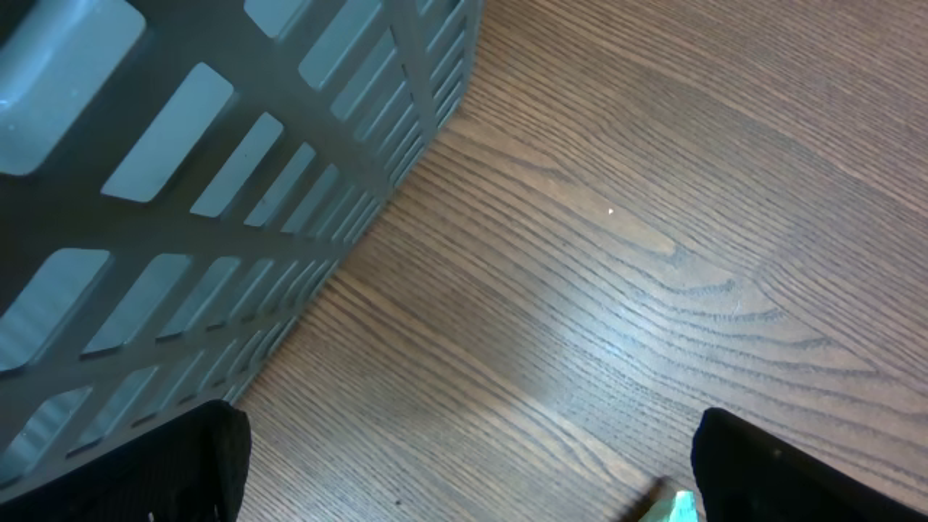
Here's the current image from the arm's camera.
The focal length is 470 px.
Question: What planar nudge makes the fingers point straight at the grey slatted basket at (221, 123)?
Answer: 52 mm left; 54 mm up

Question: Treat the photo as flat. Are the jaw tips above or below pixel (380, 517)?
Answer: above

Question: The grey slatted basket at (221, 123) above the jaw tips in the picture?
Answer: yes

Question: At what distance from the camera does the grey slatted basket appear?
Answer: 102 mm

